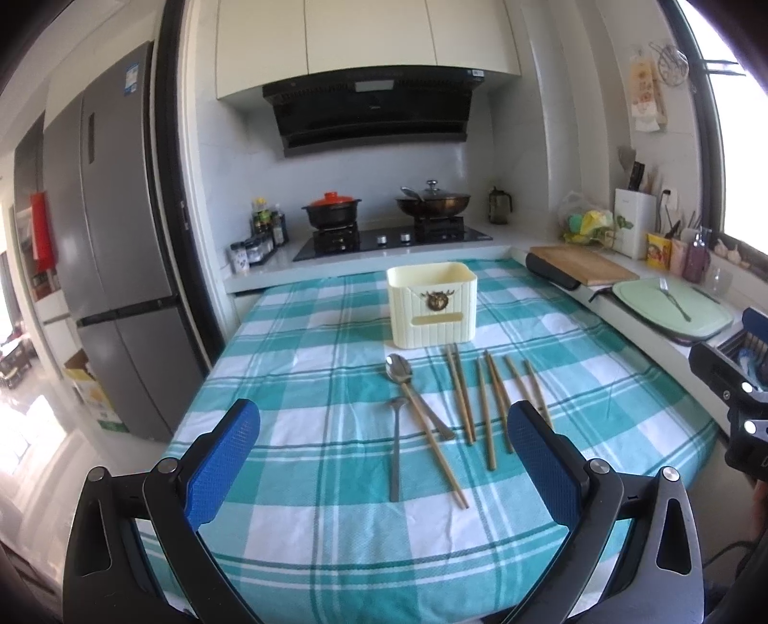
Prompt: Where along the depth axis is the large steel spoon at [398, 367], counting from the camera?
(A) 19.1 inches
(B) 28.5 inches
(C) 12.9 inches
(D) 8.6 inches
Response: (A) 19.1 inches

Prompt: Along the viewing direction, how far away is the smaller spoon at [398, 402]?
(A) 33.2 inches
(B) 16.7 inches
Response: (B) 16.7 inches

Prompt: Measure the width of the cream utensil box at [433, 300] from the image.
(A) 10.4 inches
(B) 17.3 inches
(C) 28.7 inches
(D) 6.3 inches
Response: (D) 6.3 inches

